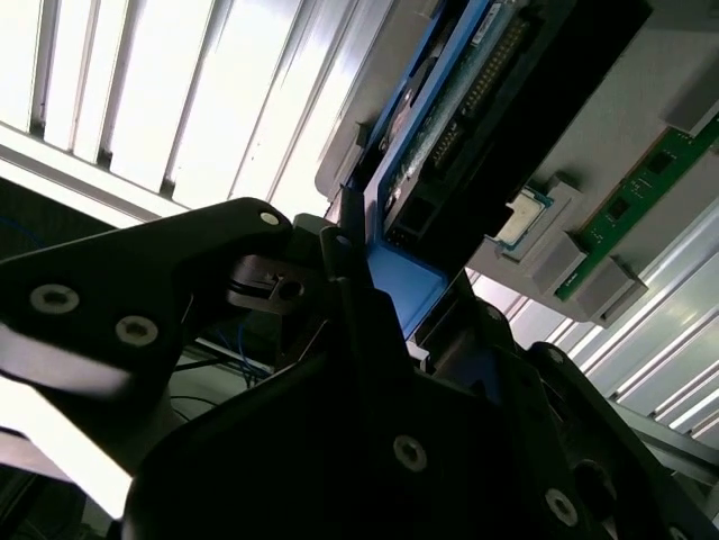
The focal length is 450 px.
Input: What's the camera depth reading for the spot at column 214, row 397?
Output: I'd say 1363 mm.
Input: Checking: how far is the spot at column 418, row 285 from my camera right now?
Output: The spot at column 418, row 285 sits about 113 mm away.
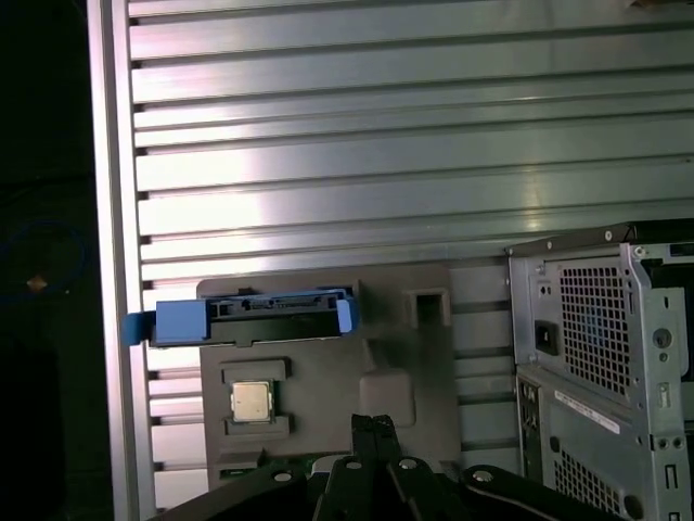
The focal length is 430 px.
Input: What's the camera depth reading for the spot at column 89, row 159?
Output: I'd say 1199 mm.
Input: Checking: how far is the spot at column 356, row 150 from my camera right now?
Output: The spot at column 356, row 150 sits about 379 mm away.
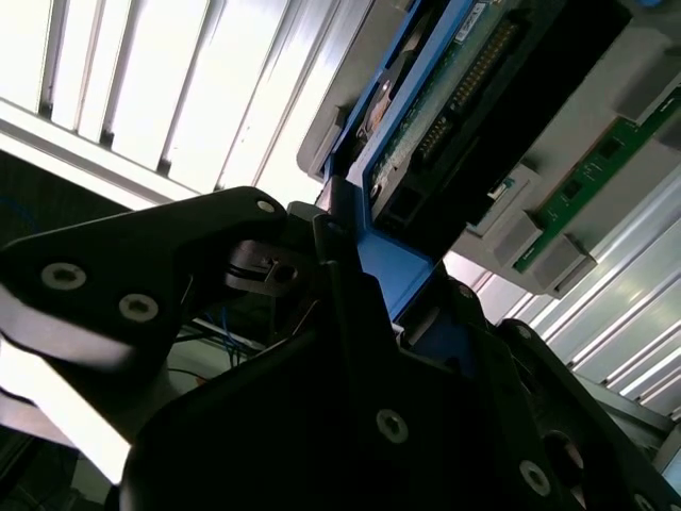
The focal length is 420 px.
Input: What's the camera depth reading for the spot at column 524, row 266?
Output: I'd say 269 mm.
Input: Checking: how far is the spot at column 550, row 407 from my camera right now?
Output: The spot at column 550, row 407 sits about 101 mm away.
